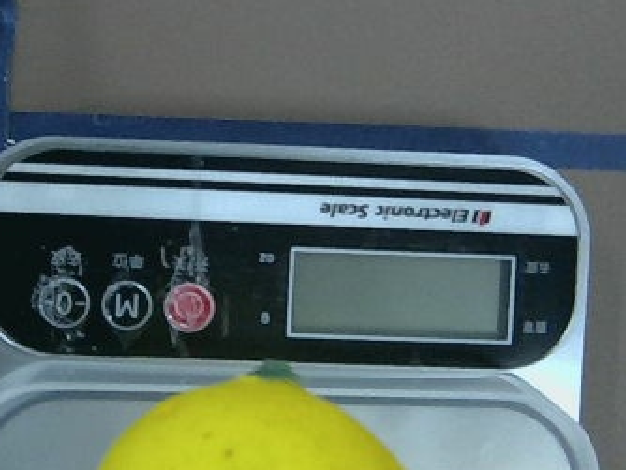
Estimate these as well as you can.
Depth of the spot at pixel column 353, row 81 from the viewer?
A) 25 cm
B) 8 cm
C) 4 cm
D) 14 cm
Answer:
A
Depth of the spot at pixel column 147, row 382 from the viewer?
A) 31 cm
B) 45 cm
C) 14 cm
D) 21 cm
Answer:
D
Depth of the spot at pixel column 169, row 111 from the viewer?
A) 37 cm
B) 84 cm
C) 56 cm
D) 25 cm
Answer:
D
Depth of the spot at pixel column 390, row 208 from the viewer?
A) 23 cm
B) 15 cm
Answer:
A
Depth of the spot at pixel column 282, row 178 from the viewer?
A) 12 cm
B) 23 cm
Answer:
B
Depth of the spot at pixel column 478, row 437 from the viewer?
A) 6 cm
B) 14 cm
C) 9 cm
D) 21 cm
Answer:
D
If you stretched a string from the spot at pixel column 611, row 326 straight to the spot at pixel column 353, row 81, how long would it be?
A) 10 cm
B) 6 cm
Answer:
A
